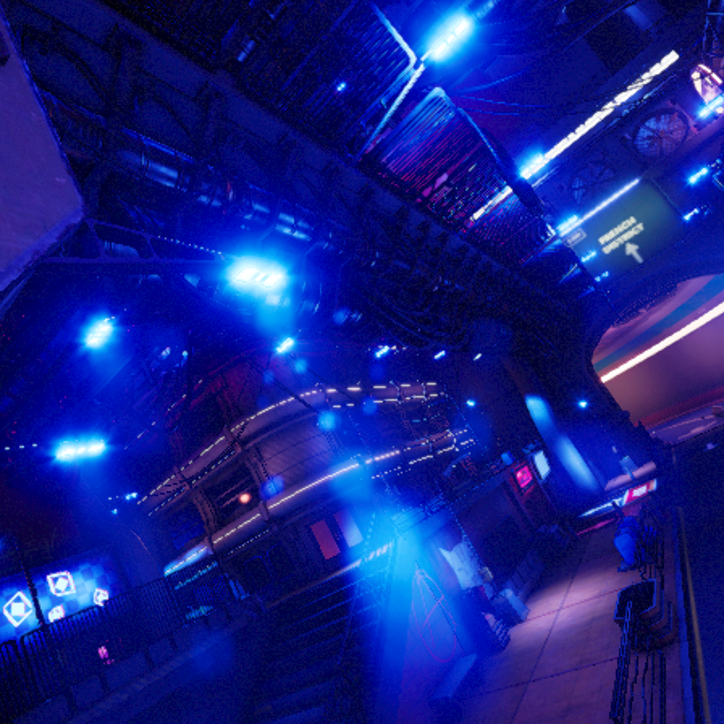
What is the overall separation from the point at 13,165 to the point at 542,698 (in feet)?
48.9

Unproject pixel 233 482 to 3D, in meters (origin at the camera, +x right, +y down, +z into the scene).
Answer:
(-7.59, 7.08, 29.27)

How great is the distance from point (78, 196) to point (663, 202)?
45.7m

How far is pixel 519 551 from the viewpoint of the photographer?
24.1 m

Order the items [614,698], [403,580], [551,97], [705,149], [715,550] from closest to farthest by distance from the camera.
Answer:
[614,698] < [403,580] < [715,550] < [705,149] < [551,97]

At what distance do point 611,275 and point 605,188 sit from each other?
27.4 feet

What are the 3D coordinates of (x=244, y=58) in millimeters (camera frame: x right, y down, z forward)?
(-3206, -8068, 14052)

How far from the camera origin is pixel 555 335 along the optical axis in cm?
3895

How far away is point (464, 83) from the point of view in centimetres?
5807

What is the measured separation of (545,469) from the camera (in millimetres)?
35805

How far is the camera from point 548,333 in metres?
37.2

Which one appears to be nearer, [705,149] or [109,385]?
[109,385]

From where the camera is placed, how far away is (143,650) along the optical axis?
48.7ft

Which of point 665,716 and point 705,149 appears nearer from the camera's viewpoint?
point 665,716

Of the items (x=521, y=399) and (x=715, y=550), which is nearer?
(x=715, y=550)

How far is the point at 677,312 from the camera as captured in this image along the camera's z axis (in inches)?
2313

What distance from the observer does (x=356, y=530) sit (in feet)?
90.1

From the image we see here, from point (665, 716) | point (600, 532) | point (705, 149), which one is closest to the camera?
point (665, 716)

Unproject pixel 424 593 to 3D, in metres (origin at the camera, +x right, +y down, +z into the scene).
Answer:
(1.94, 7.51, 16.55)

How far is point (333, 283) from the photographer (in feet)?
41.2

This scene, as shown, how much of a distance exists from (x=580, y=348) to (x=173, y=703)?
1530 inches

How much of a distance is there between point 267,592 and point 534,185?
128 feet

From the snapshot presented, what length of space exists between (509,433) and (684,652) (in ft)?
109
